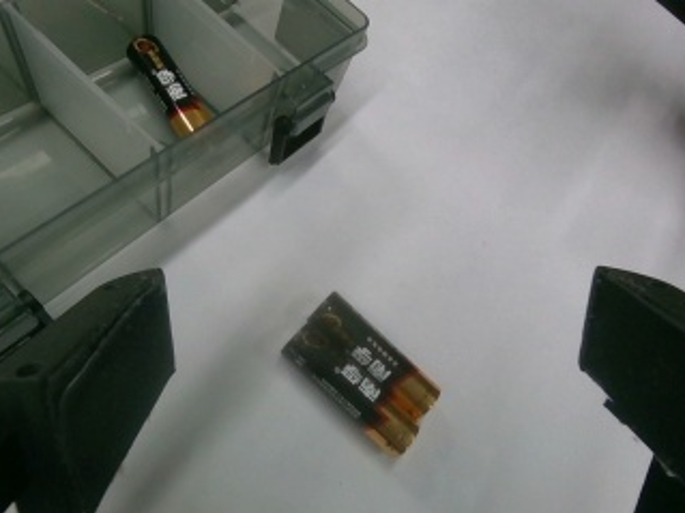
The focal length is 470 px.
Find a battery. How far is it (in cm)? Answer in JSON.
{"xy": [338, 348], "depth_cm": 14.9}
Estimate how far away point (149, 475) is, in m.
0.131
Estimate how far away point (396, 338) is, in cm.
17.1
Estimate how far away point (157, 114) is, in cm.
17.6
